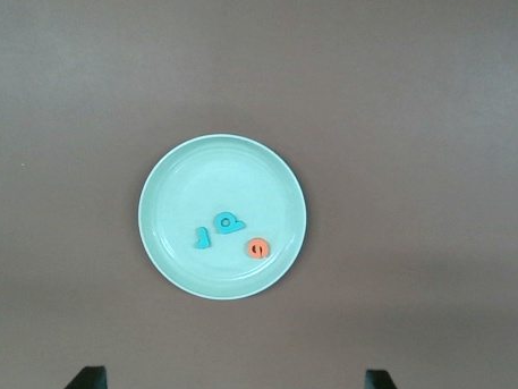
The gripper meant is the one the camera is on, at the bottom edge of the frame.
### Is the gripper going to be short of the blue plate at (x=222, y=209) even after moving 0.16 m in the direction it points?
yes

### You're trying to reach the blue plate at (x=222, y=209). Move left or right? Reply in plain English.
Should be left.

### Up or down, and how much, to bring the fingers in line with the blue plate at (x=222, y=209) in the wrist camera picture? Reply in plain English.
Just 0.029 m up.

